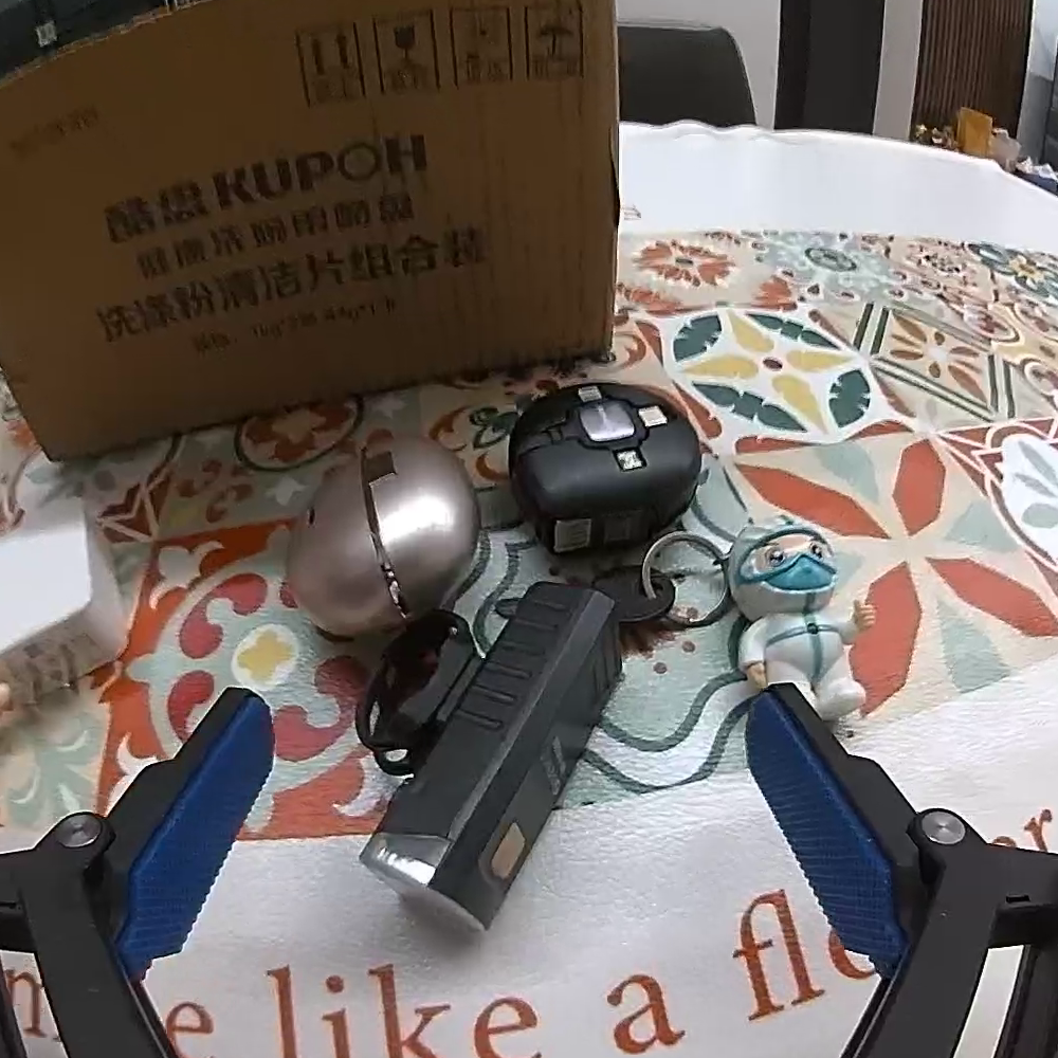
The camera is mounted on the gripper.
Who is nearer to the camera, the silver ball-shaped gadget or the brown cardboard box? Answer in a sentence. The silver ball-shaped gadget is in front.
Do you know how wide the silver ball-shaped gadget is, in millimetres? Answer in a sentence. I'd say 48 mm.
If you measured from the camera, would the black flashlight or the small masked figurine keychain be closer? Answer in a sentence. The black flashlight sits closer.
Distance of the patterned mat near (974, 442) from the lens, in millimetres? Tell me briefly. Close to 197 mm.
